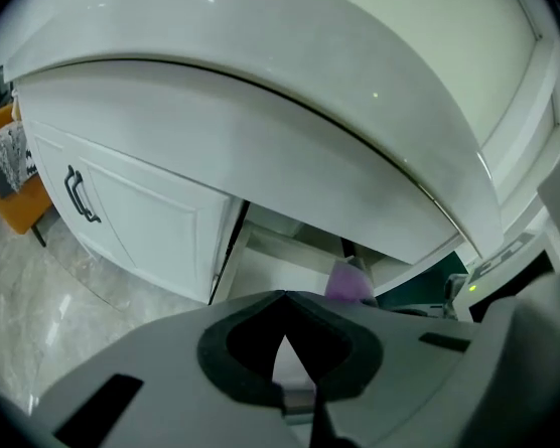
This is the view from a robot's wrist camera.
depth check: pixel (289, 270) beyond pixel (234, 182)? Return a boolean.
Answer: True
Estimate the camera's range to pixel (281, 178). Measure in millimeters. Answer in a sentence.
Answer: From the look of it, pixel (281, 178) is 120 mm from the camera.
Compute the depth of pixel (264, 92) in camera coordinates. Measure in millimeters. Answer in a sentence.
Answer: The camera depth at pixel (264, 92) is 75 mm.
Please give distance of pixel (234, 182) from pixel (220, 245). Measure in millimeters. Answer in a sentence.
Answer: As the crow flies, pixel (234, 182) to pixel (220, 245) is 111 mm.
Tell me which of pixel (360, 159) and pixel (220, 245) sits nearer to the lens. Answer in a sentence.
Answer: Out of pixel (360, 159) and pixel (220, 245), closest to the camera is pixel (360, 159).
